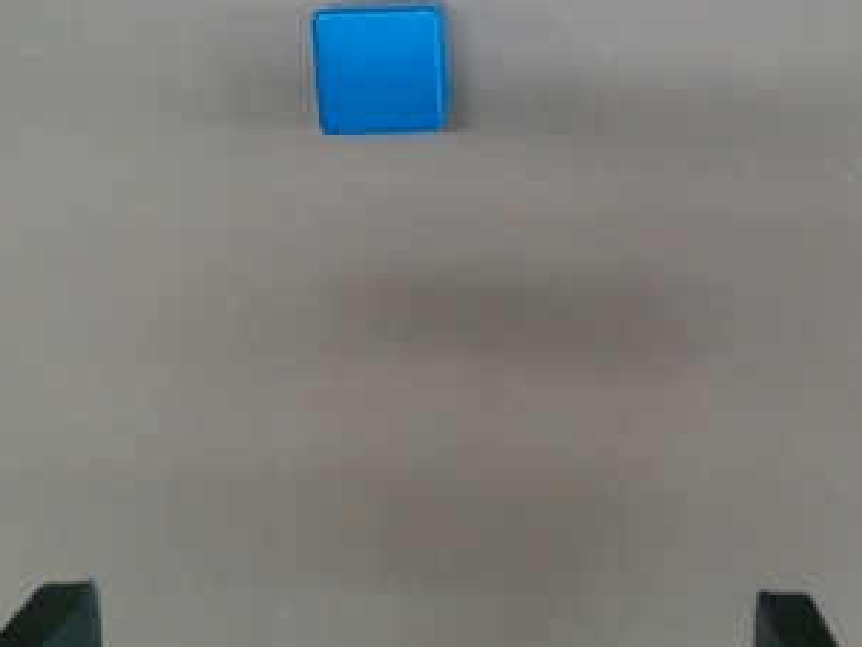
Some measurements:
<question>How wide is the blue block at <377, 53> where the fingers would close on it?</question>
<answer>about 5.2 cm</answer>
<question>How far off is the blue block at <377, 53> from whoever took this picture?</question>
<answer>about 44.4 cm</answer>
